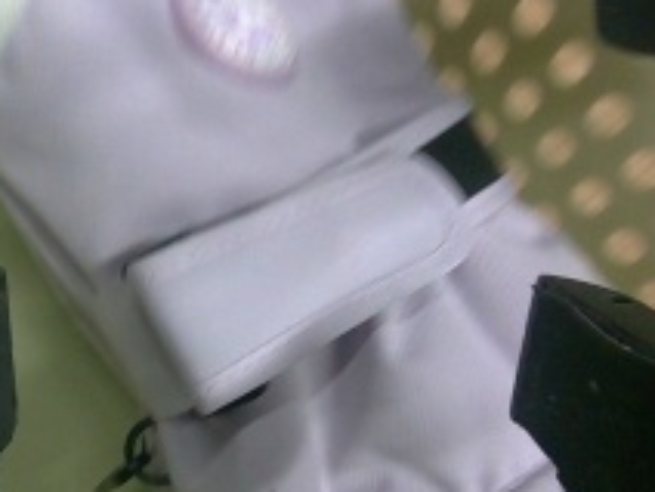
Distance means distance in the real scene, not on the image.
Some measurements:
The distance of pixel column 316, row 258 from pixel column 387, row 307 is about 15 mm.
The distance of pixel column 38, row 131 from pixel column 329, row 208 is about 51 mm.
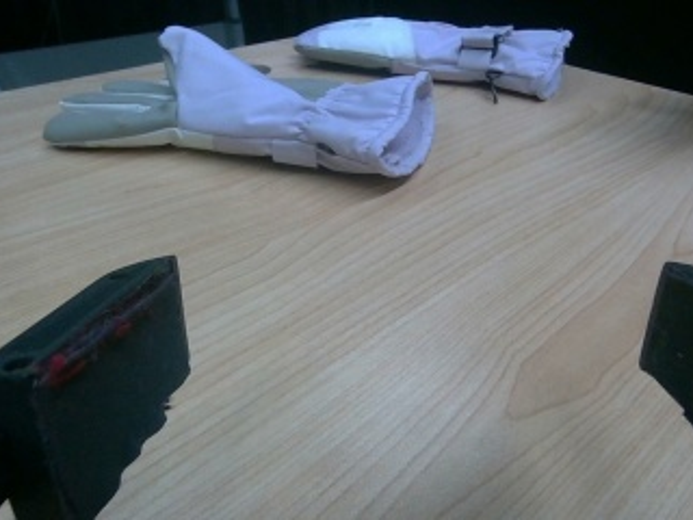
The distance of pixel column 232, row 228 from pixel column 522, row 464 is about 166 mm.
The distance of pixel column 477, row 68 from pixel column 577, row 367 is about 295 mm.
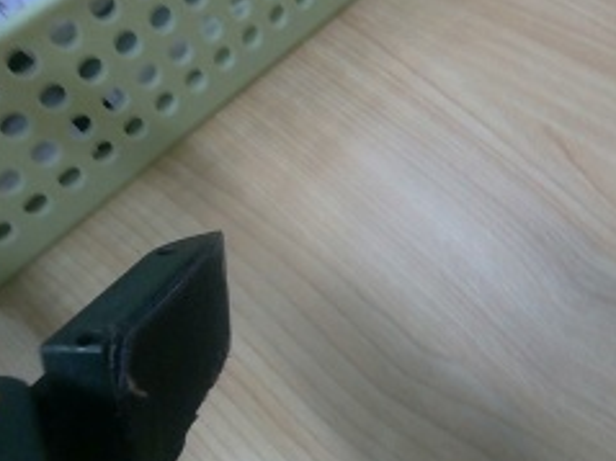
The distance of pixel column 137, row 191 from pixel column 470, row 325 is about 144 mm.
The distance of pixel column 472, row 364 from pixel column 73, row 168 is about 164 mm.
